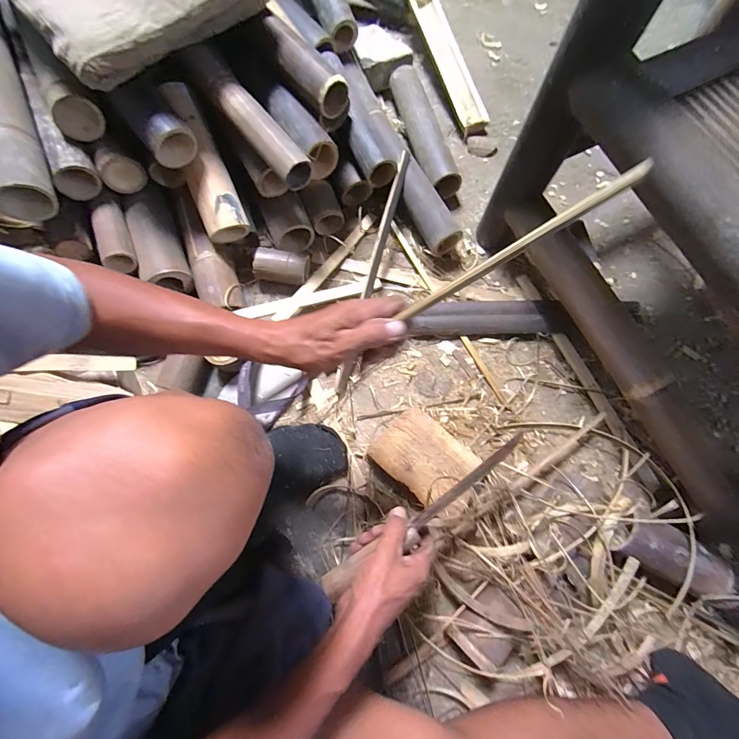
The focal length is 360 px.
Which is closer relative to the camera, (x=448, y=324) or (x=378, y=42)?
(x=448, y=324)

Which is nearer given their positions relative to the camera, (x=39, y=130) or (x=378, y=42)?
(x=39, y=130)

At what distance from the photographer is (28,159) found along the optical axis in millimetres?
498

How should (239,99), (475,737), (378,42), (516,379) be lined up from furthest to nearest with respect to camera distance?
(378,42) > (516,379) > (239,99) > (475,737)

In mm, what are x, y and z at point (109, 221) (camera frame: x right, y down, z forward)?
(-420, -239, 581)

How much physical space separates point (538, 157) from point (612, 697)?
0.742 m

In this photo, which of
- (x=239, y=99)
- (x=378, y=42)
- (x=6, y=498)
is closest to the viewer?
(x=6, y=498)

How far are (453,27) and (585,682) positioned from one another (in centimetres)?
129.3

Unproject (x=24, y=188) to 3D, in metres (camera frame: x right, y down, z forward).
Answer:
(-0.463, -0.243, 0.482)

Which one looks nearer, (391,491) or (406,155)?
(391,491)

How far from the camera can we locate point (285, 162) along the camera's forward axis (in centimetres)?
50.9

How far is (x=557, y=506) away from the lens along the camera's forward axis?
0.535 m

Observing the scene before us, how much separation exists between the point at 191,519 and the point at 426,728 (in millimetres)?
412

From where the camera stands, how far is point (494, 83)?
819mm

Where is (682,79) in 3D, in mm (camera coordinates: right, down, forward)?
(337, -313, 387)

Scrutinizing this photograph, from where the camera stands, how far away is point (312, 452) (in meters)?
0.580

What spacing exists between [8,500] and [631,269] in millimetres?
889

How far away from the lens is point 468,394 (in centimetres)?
63.8

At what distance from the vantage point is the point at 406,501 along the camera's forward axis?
570 mm

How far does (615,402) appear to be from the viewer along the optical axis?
0.625 metres

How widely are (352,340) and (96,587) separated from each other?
0.232 meters

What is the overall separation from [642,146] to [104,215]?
74.5 centimetres

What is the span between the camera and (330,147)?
552 millimetres
